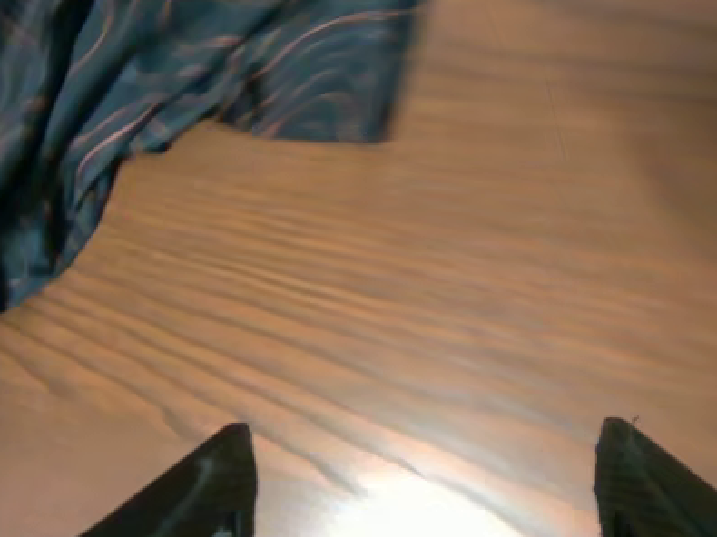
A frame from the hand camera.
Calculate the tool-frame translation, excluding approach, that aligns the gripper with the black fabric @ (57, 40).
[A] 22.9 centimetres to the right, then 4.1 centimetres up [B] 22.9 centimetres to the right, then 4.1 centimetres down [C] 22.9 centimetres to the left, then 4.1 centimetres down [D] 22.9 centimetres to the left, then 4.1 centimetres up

[D]

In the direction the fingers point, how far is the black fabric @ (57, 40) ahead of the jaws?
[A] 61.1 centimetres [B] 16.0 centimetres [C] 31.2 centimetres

[C]

